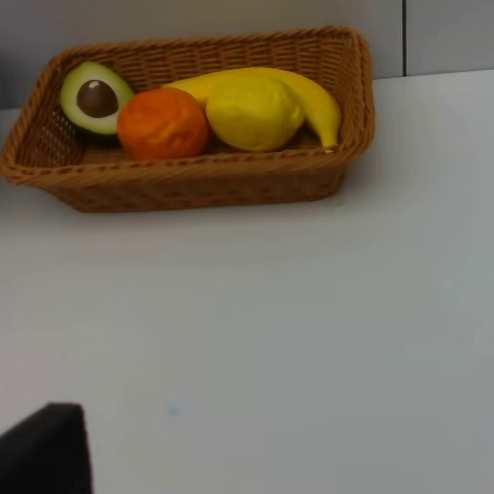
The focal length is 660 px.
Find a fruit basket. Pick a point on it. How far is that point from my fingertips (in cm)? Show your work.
Where the fingertips would meet: pixel (356, 435), depth ≈ 12.0 cm
Fruit basket: pixel (192, 180), depth ≈ 50.6 cm
Forward = object depth − fingertip depth = 50.6 − 12.0 = 38.6 cm
Right of the fingertips ≈ -11.1 cm
Down from the fingertips ≈ -9.7 cm
Straight-line distance = √(forward² + right² + down²) = √(38.6² + (-11.1)² + (-9.7)²) = 41.3 cm
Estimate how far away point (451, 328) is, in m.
0.46
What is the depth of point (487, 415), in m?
0.41
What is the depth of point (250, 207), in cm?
56.0
